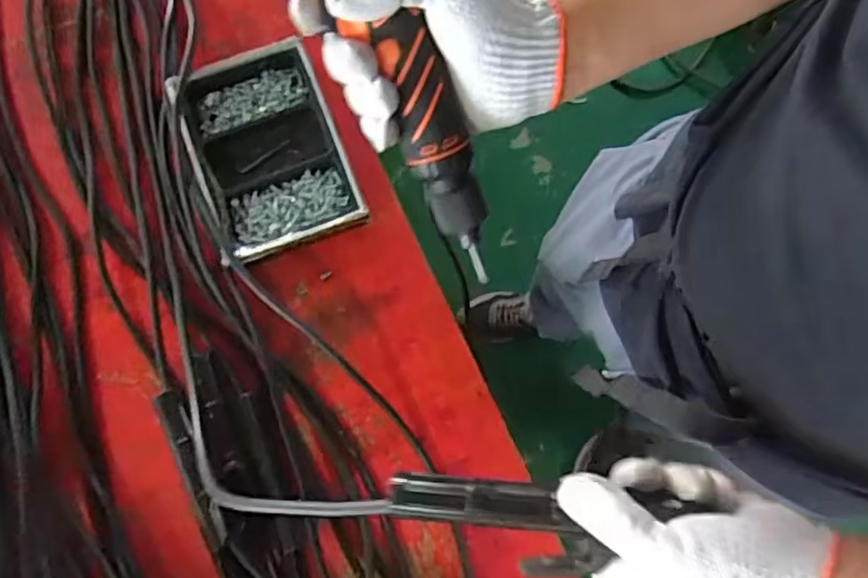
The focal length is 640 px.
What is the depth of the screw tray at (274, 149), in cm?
69.2
